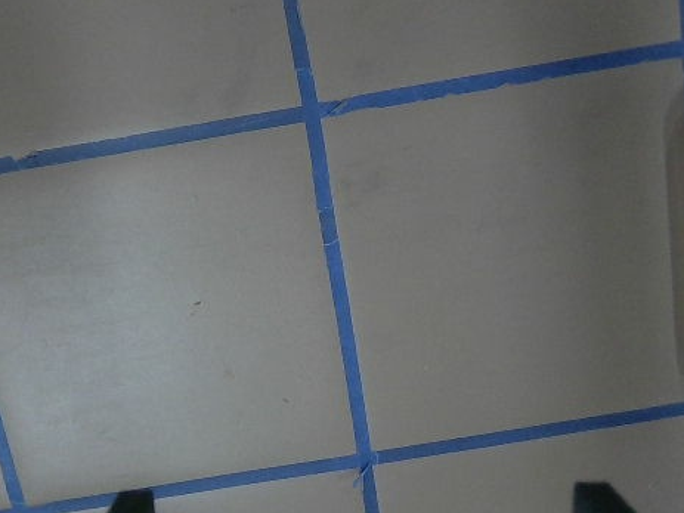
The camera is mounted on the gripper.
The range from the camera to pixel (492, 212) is 45 centimeters.
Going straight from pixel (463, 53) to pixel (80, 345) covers 31 centimeters.
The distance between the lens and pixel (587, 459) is 49 centimeters.
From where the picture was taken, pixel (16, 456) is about 47 centimeters away.
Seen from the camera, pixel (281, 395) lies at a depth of 47 centimeters.
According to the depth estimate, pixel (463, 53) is 43 centimeters from the camera.
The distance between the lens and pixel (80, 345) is 45 centimeters.
